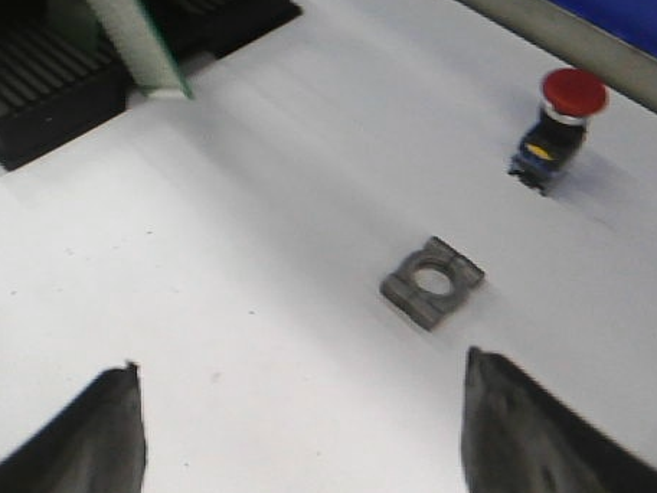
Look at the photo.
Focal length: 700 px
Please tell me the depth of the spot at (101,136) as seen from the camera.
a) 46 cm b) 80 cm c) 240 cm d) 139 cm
a
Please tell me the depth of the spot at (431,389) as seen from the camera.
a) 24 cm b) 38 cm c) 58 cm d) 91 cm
b
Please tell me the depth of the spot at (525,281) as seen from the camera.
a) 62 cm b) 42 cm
b
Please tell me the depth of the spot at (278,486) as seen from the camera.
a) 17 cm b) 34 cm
b
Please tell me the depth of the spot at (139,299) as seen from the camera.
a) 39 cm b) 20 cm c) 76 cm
a
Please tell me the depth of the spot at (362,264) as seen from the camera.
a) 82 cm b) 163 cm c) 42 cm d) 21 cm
c
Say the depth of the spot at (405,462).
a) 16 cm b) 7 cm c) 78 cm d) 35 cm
d
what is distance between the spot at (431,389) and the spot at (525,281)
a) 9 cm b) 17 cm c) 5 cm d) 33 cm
a
